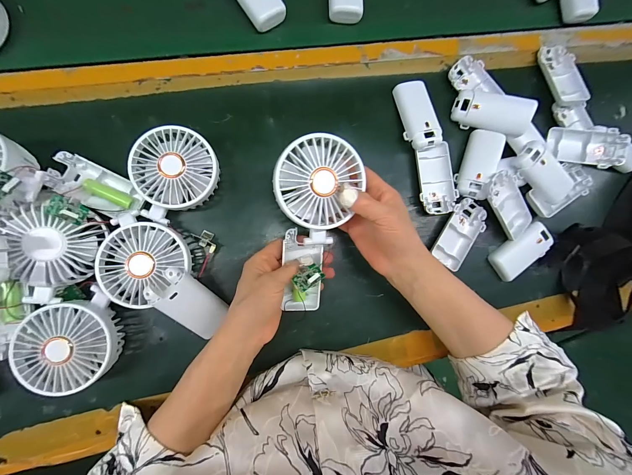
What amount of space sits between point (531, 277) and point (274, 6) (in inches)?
19.64

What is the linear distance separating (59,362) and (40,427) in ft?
0.358

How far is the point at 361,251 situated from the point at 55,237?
0.306 metres

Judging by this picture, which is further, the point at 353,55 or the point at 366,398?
the point at 353,55

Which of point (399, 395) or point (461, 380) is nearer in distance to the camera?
point (399, 395)

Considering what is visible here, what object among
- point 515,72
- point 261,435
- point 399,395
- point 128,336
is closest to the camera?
point 261,435

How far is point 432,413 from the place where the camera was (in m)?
0.239

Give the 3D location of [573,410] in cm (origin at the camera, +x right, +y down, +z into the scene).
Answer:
(22.7, 15.2, 24.4)

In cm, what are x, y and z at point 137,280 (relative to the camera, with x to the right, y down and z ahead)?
(-18.0, 4.3, 27.9)

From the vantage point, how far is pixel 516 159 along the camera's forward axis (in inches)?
14.73

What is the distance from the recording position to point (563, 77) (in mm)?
408

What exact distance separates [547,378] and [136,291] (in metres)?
0.412

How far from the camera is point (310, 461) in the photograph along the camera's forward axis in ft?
0.699

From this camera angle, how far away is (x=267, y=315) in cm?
27.0

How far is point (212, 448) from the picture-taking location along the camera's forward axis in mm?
216

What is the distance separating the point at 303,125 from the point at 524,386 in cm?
37.4

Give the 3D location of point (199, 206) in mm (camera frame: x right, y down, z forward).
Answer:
(-140, -37, 334)

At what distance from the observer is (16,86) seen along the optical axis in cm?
31.3

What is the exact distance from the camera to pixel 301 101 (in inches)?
14.16

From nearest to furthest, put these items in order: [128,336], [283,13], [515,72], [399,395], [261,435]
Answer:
[261,435] < [399,395] < [128,336] < [283,13] < [515,72]

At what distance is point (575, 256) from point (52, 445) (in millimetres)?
675

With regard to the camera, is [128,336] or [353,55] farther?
[353,55]

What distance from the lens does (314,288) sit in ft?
1.048
